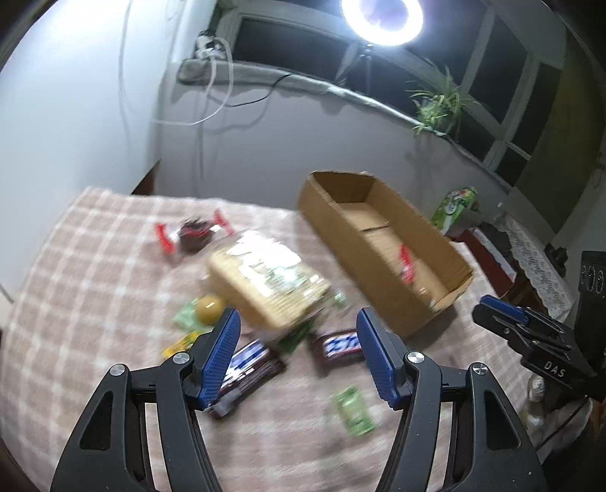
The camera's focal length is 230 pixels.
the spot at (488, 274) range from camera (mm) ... 665
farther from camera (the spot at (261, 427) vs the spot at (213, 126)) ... spot at (213, 126)
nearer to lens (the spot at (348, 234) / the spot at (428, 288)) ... spot at (348, 234)
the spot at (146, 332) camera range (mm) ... 163
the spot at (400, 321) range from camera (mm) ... 228
